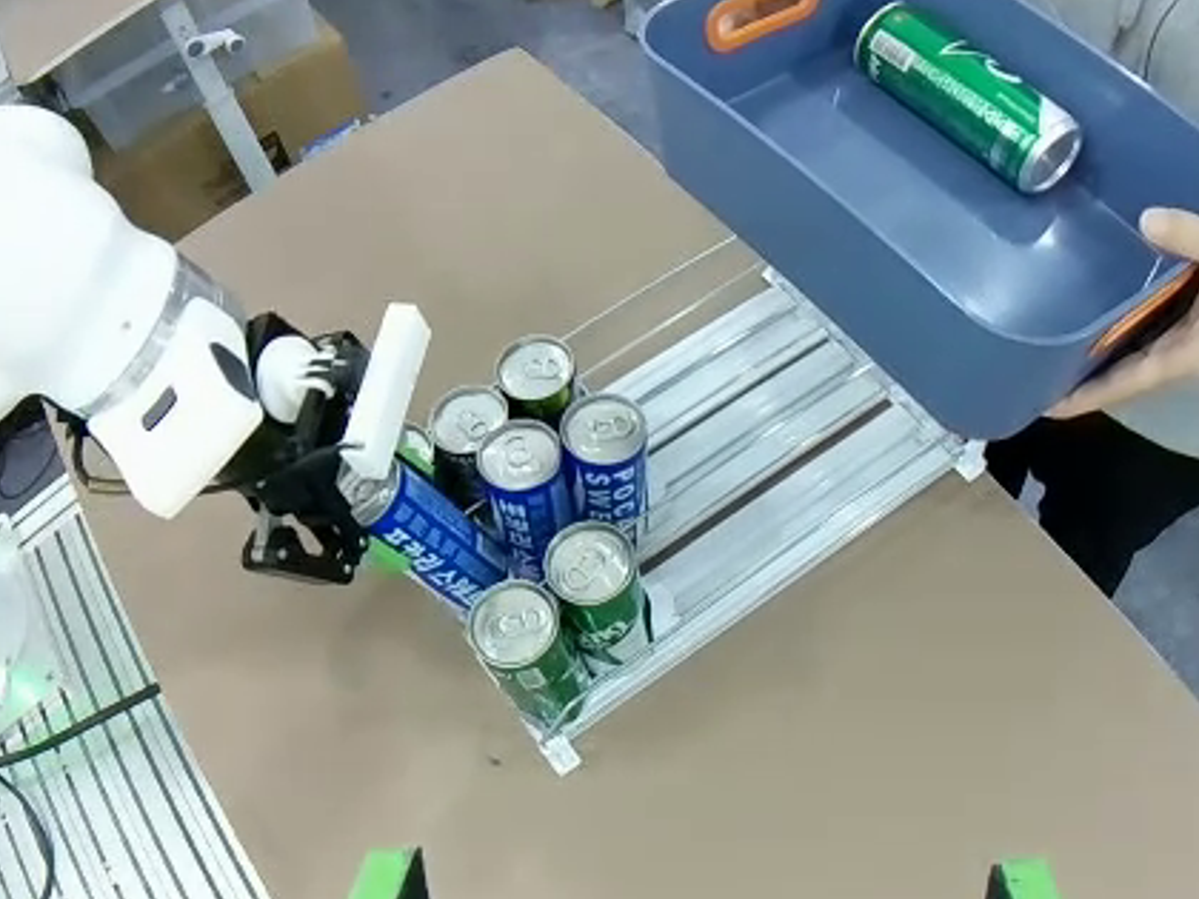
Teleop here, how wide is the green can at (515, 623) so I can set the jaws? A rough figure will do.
2 in.
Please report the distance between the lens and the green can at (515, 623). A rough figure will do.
22 in.
